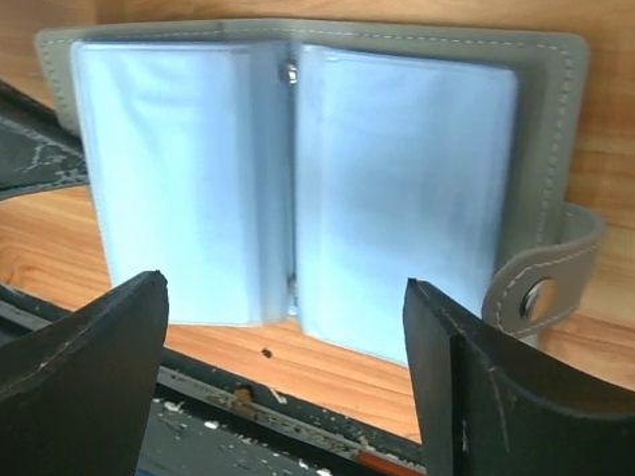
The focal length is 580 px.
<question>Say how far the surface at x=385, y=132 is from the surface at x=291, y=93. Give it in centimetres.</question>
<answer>3.2 centimetres</answer>
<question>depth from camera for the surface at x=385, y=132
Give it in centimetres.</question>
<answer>15.3 centimetres</answer>
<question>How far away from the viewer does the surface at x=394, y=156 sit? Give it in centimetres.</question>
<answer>15.5 centimetres</answer>
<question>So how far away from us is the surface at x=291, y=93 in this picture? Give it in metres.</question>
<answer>0.167 metres</answer>
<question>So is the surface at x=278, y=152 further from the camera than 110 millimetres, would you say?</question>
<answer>Yes</answer>
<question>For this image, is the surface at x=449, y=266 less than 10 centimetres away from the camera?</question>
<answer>No</answer>
